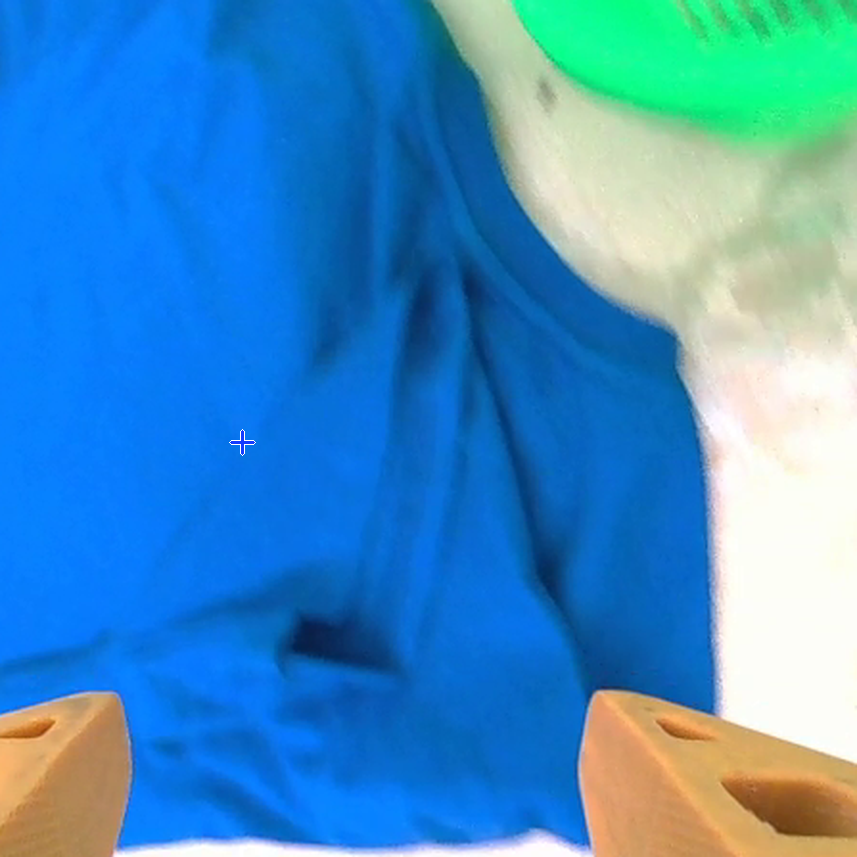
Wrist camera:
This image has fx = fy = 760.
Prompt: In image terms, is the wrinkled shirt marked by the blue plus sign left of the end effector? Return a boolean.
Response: True

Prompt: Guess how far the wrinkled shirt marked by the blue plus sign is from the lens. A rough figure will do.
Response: 12 inches.

